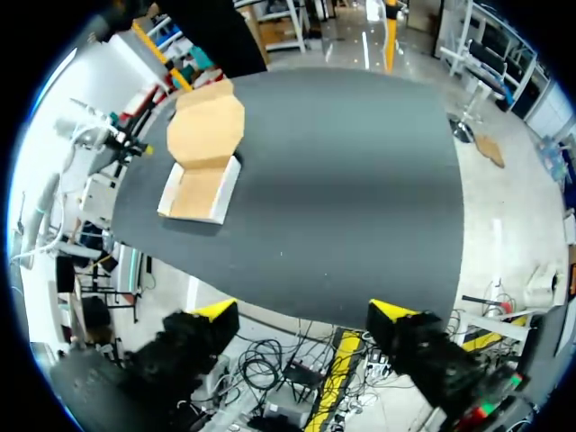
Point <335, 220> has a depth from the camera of 33.1 cm.
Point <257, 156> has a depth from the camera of 39.7 cm.
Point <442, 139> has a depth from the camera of 32.2 cm.
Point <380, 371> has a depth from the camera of 80.3 cm.
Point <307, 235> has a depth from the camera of 33.4 cm.
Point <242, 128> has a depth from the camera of 32.1 cm.
